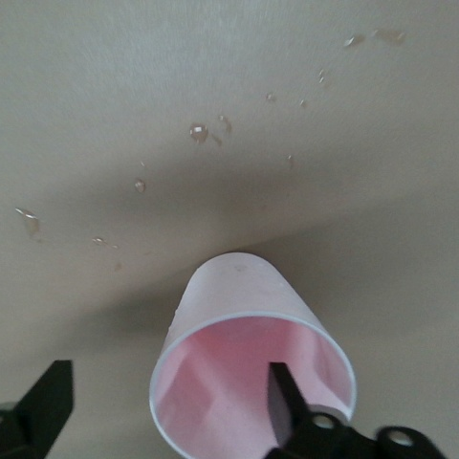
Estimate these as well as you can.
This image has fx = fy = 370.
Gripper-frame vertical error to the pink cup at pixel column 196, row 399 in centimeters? down by 1.4cm
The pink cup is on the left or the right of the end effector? right
